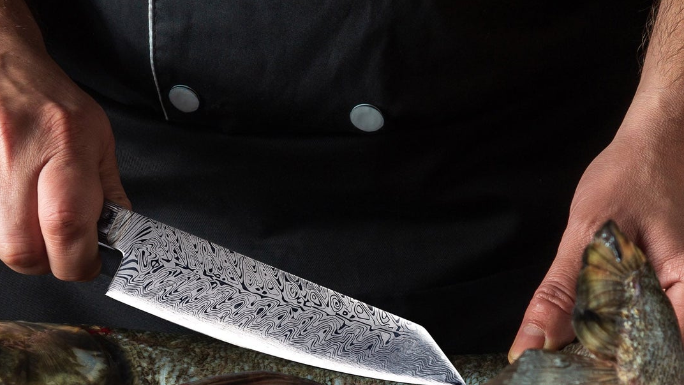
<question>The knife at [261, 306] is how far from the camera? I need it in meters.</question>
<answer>0.771</answer>
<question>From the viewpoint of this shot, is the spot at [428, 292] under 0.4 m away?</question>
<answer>no</answer>
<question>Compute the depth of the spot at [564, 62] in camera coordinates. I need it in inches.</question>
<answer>35.1</answer>
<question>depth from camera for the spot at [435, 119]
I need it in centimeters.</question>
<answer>88.9</answer>
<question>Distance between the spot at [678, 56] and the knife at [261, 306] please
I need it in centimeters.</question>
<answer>27.1</answer>
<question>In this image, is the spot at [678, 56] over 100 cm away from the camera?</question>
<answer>no</answer>
